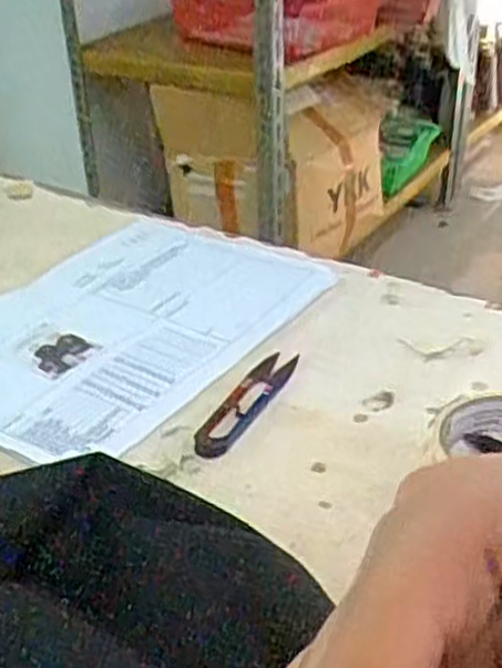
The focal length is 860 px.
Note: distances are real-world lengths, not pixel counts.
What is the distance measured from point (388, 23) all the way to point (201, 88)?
0.476m

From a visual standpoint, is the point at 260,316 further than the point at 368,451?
Yes

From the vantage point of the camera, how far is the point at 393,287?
664 mm

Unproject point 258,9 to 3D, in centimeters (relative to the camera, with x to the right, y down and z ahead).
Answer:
(1.4, -60.3, 166.1)

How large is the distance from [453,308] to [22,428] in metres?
0.316

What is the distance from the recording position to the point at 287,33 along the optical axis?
5.661ft

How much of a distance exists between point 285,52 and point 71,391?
1.328 meters

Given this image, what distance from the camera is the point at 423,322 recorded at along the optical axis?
618 mm

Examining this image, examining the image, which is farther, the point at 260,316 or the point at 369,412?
the point at 260,316

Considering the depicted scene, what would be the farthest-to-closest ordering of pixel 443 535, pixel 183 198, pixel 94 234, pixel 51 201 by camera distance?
pixel 183 198 → pixel 51 201 → pixel 94 234 → pixel 443 535

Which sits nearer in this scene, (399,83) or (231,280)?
(231,280)

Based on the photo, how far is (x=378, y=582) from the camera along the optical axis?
13.6 centimetres

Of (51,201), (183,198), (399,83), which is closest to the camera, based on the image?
(51,201)

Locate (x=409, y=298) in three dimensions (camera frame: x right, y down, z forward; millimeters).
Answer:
(119, -26, 654)

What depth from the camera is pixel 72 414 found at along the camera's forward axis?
1.773 ft

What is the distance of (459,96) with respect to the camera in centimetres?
244.5

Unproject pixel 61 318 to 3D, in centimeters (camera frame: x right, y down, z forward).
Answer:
(-14.0, -1.1, 64.0)

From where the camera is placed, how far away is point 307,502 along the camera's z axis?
18.62 inches

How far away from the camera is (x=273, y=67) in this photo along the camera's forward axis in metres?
1.745

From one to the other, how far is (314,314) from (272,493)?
183mm

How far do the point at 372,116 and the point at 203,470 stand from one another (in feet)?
6.070

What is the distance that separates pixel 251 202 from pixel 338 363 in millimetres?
1284

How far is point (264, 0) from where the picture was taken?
64.79 inches
